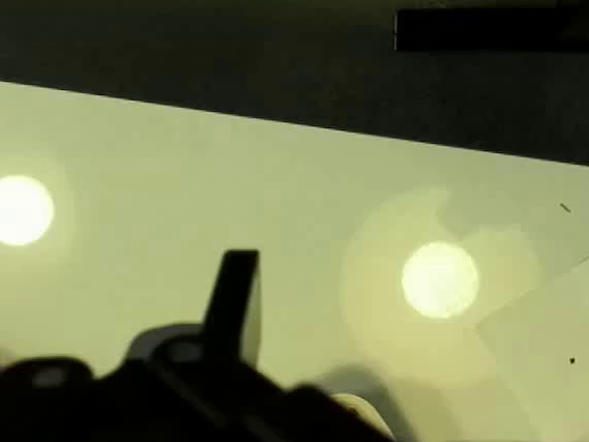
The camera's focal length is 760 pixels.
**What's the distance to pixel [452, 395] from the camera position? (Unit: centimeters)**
~63.5cm

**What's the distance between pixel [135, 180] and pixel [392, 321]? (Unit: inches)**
~10.2in

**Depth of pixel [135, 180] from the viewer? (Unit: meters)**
~0.686m

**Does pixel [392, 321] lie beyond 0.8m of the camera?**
no

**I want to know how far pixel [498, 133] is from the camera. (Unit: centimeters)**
~146.9cm

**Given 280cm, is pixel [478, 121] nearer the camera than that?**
yes

